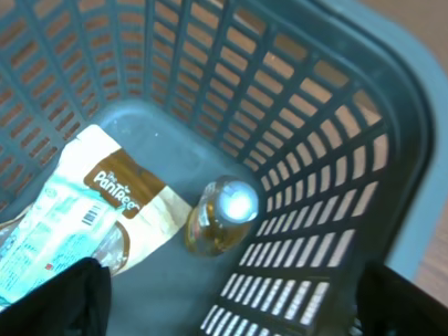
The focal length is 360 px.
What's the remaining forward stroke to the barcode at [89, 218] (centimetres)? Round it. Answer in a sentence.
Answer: Measured along the approach axis, the fingertips are short of the barcode at [89, 218] by 21 centimetres.
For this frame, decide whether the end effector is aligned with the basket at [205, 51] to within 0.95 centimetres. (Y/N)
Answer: N
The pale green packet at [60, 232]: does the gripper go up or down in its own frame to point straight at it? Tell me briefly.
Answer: Go down.
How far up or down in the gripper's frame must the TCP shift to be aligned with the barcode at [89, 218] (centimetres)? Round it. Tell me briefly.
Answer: You'd move 14 centimetres down.
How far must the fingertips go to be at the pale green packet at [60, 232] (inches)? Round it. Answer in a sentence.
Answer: The distance separating the pale green packet at [60, 232] from the fingertips is 11 inches.
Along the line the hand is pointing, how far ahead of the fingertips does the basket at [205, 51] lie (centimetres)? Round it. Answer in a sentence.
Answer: The axial distance from the jaws to the basket at [205, 51] is 25 centimetres.
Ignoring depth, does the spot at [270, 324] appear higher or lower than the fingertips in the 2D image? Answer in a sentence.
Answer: The spot at [270, 324] is lower in the 2D image.
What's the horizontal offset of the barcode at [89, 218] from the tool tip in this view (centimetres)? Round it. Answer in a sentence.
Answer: Measured left/right from the fingertips, the barcode at [89, 218] sits 13 centimetres to the left.
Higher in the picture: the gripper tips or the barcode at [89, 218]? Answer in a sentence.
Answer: In the picture, the barcode at [89, 218] appears higher than the gripper tips.
